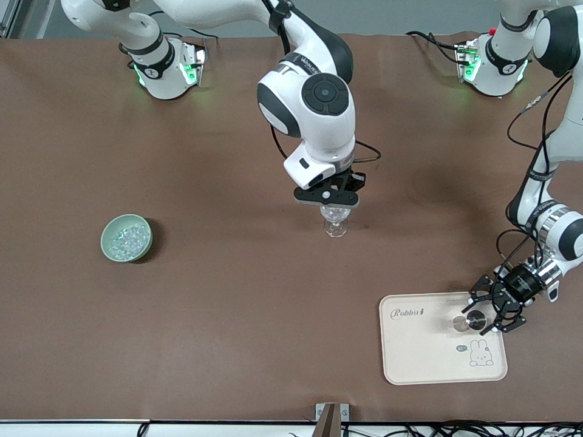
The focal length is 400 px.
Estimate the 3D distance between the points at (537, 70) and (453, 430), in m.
1.12
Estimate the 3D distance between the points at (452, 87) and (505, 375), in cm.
87.3
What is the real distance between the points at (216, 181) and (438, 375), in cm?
80.8
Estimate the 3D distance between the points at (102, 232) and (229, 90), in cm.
58.5
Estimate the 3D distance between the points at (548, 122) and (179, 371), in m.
1.28
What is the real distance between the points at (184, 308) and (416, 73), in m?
1.01
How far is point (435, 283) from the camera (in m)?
1.07
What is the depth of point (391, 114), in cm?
126.4
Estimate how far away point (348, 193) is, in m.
0.72
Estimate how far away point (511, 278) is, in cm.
93.1
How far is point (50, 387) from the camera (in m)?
1.00
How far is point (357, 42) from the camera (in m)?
1.35
